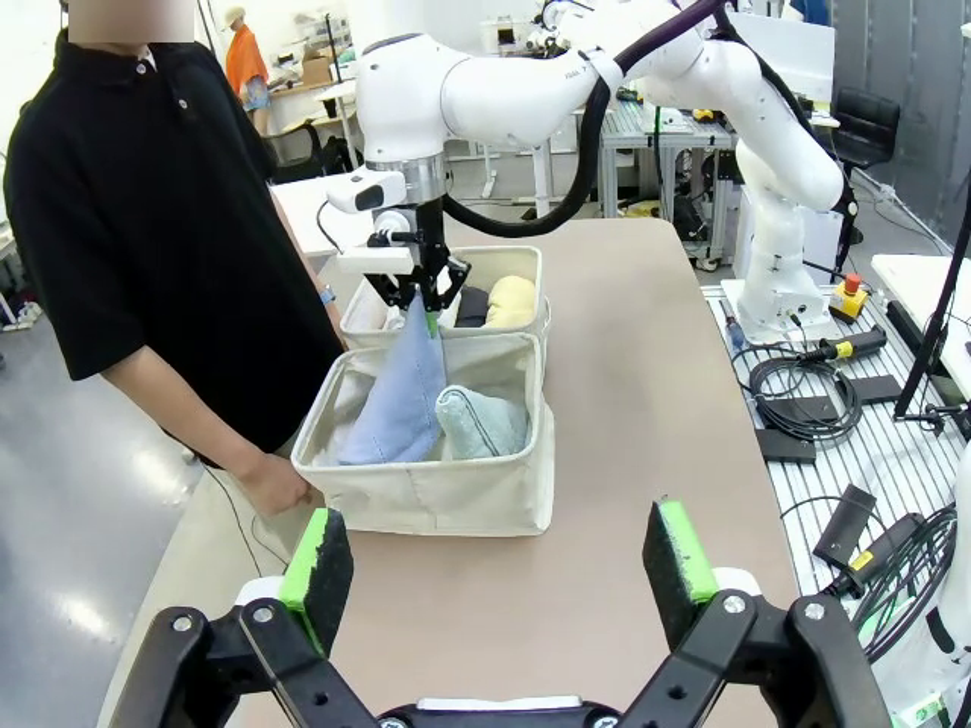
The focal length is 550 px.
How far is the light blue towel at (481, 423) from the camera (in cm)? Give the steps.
Real span ≈ 6.5 cm
Edge pixels: (481, 395), (481, 457)
Span in the image = 457 − 395 = 62 px
Distance from the camera = focal length × real span ÷ span in the image = 550 × 6.5 ÷ 62 = 57.7 cm
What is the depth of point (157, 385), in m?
0.617
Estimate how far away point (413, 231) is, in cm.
54.0
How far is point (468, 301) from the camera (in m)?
0.865
